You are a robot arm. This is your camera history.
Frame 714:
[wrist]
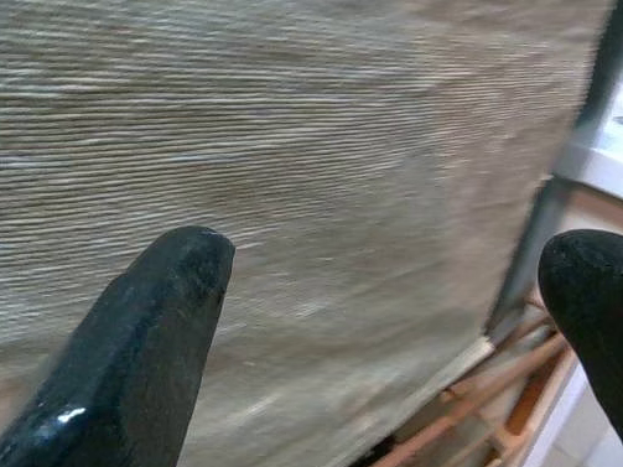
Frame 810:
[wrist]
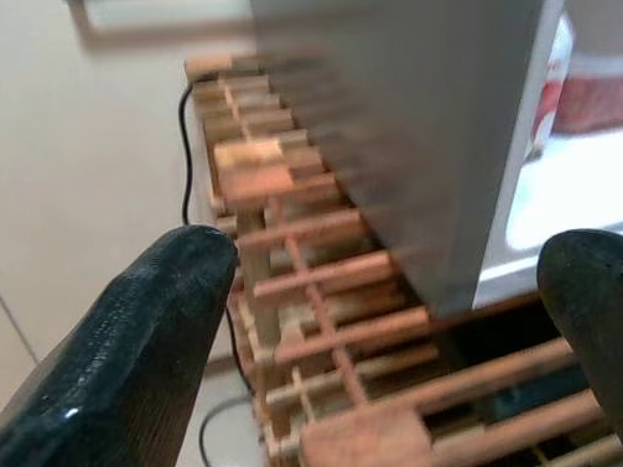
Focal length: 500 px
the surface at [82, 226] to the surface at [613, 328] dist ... 0.66 meters.
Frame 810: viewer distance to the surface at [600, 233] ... 0.09 meters.
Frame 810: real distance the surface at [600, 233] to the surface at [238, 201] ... 0.30 meters.
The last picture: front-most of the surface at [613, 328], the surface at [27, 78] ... The surface at [613, 328].
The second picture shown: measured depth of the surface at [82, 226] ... 0.64 meters.
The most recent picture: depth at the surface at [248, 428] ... 0.86 meters.
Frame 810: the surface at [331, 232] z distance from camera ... 0.34 meters.
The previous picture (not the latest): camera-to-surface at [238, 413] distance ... 0.19 meters.
